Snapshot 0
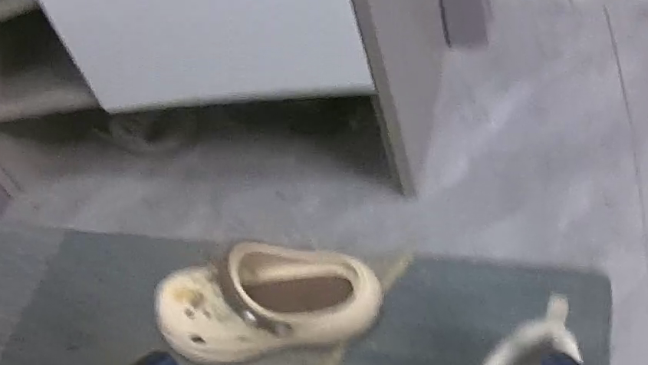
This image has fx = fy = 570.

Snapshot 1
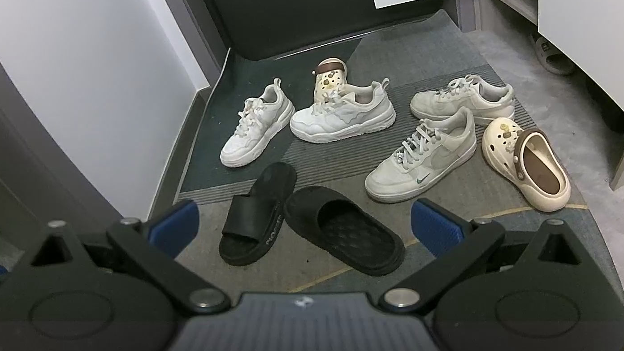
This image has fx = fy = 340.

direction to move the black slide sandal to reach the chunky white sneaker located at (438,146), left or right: right
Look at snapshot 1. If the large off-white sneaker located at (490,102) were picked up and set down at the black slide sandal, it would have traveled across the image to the left.
